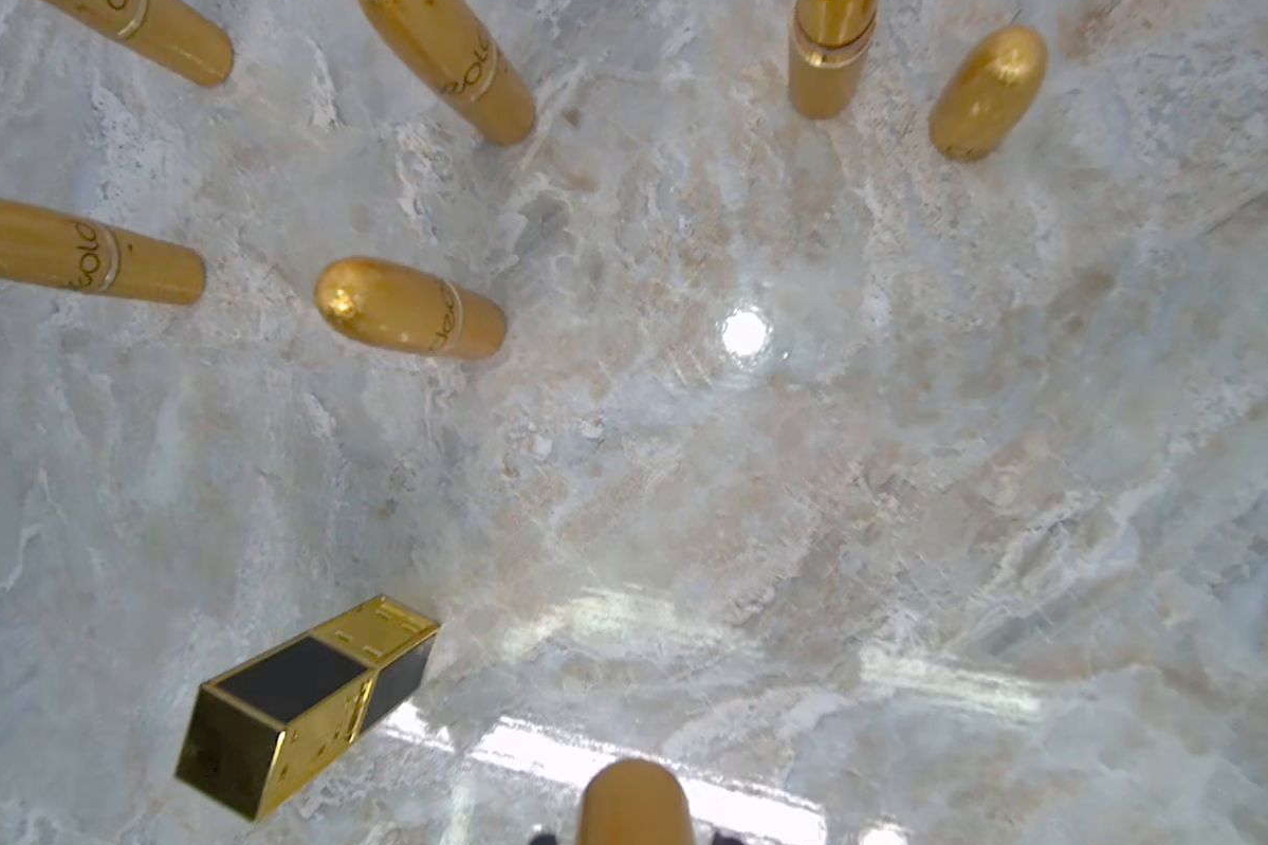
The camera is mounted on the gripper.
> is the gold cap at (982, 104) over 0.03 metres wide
no
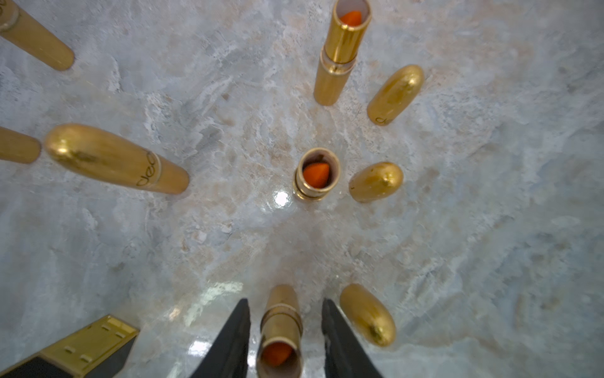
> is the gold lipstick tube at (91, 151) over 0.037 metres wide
no
